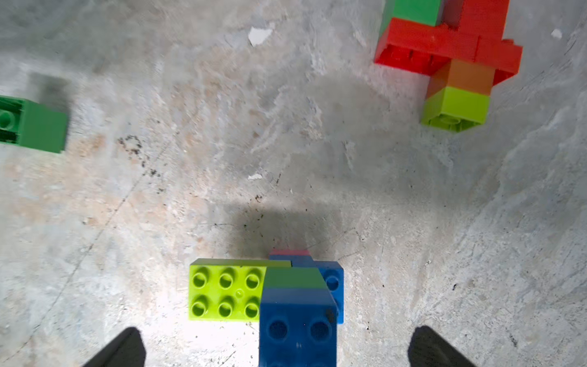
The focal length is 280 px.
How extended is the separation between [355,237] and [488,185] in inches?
4.62

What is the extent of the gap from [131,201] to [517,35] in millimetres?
353

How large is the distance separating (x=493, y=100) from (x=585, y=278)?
15.5 cm

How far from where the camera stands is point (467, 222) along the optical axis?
242 mm

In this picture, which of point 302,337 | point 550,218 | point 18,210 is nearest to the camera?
point 302,337

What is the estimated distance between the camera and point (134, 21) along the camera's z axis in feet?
0.755

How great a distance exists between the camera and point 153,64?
229mm

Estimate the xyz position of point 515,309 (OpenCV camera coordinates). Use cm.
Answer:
(17.9, 9.6, 24.2)

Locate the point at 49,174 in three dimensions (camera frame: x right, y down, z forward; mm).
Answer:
(-208, -7, 218)

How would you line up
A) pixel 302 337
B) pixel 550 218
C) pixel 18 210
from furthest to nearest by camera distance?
pixel 550 218 → pixel 18 210 → pixel 302 337

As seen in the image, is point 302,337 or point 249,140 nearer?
point 302,337

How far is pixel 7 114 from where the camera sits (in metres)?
0.185

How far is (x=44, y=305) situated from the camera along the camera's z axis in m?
0.212

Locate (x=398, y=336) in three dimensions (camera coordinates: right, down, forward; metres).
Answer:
(0.084, 0.116, 0.233)

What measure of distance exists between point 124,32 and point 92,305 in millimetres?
217

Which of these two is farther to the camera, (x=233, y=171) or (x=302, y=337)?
(x=233, y=171)

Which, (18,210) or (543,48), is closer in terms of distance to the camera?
(18,210)

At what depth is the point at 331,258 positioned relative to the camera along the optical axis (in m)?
0.232

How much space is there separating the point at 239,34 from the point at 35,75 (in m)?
0.180

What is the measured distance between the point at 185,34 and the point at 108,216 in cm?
15.9

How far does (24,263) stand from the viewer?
213mm

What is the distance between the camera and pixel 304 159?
235 mm

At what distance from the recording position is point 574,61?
256 millimetres
